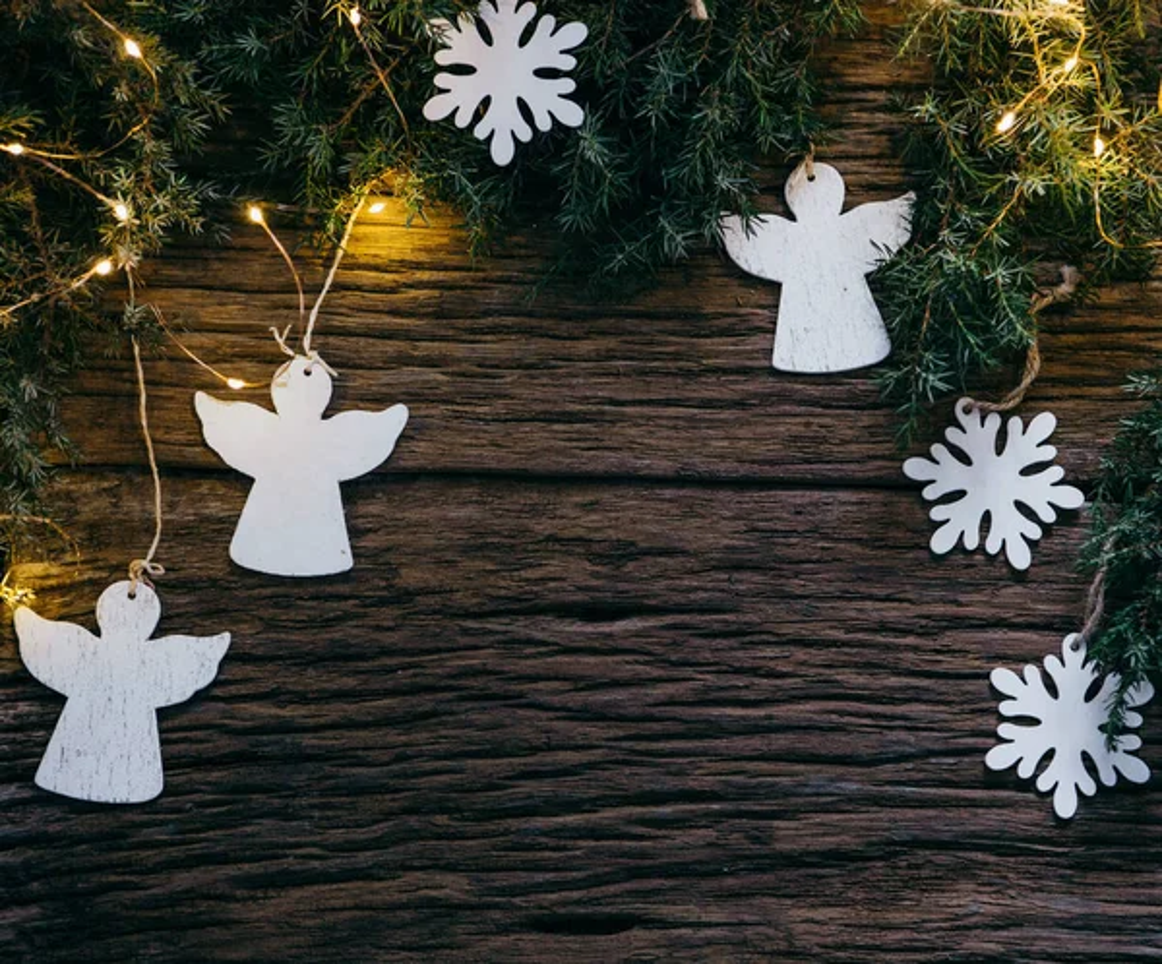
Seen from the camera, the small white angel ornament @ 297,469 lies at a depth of 0.611 m.
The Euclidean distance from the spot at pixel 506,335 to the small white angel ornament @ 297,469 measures 0.091 m.
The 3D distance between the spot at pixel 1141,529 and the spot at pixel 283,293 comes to 0.324 m.
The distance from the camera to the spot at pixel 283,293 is 0.622 m.
